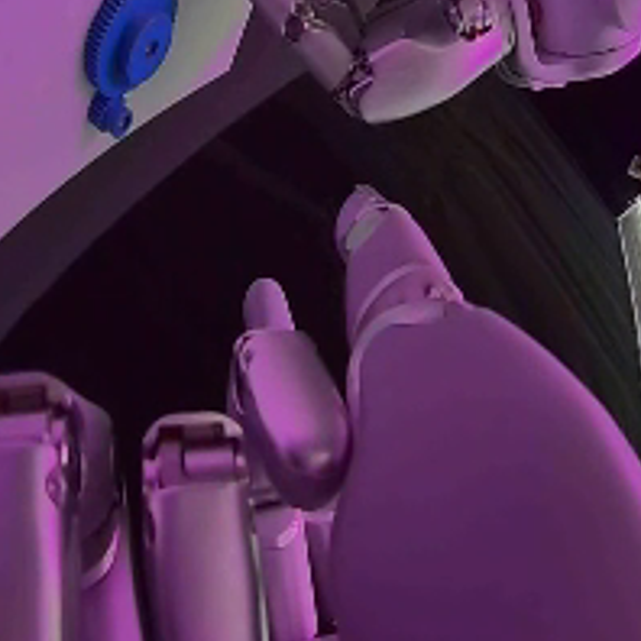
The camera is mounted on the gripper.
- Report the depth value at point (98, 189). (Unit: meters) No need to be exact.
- Roughly 0.31 m from the viewpoint.
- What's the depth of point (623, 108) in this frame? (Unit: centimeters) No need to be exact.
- 216 cm, roughly.
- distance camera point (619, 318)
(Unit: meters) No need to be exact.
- It's about 1.91 m away.
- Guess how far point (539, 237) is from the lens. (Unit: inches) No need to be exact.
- Point (539, 237) sits about 62 in away.
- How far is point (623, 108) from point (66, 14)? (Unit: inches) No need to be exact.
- Close to 116 in.
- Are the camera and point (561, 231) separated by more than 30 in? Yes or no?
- Yes
